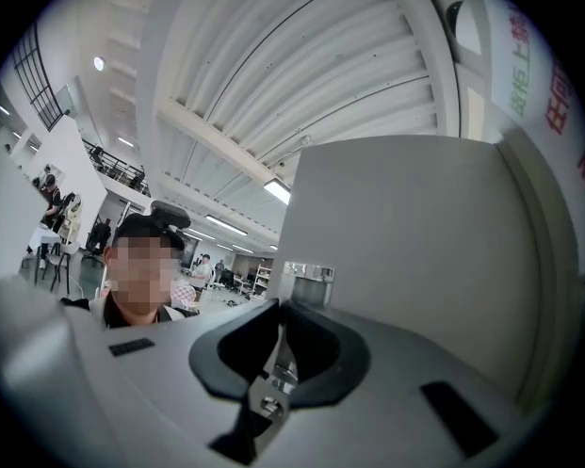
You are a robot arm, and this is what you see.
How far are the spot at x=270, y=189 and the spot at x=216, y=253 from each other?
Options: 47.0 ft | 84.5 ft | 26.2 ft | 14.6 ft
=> 14.6 ft
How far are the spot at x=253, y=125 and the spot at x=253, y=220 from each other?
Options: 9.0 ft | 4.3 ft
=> 9.0 ft
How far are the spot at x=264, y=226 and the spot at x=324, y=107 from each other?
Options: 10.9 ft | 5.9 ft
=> 10.9 ft
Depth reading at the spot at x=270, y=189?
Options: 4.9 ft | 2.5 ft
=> 4.9 ft
